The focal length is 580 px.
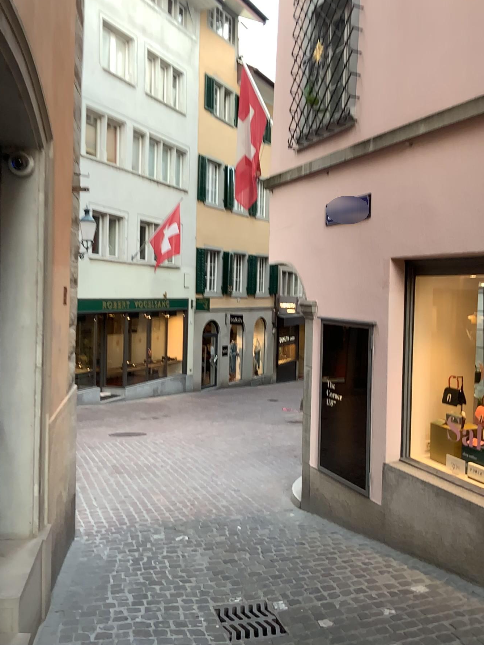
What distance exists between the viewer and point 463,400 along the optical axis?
453 cm

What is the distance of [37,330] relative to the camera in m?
3.51

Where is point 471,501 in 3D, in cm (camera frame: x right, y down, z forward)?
(162, 126, 412)

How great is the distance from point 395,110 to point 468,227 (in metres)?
1.31

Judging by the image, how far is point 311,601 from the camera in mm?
3896

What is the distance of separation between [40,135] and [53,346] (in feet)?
4.18

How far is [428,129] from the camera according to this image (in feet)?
14.3

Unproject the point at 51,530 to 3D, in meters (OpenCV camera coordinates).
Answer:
(-1.20, 1.31, 3.67)

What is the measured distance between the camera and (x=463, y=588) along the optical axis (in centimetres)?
399

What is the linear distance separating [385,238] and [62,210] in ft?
8.94

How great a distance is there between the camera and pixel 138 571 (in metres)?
4.35

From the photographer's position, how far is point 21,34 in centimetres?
271

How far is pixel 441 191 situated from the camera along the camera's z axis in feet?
14.2

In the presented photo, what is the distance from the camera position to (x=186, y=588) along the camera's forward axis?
13.4 ft

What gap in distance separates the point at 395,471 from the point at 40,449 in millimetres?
2839

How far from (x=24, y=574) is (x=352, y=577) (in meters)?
2.32

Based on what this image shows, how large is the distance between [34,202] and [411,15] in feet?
10.9

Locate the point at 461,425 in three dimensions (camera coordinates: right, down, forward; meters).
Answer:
(1.71, 0.80, 4.53)
